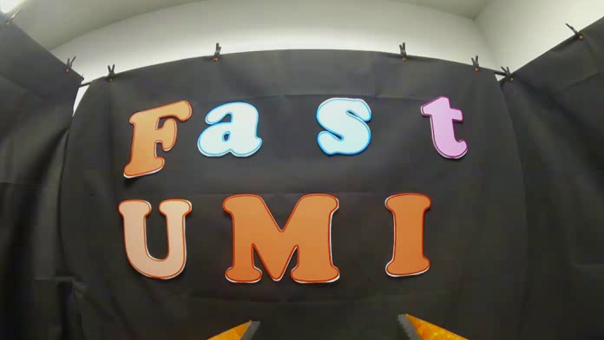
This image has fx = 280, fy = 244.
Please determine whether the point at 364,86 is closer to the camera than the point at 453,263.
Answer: No.
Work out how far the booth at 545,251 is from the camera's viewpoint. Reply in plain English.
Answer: Its depth is about 774 millimetres.
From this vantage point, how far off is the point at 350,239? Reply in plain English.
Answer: Depth: 873 millimetres.
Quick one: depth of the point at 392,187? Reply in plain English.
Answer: 929 millimetres or so.
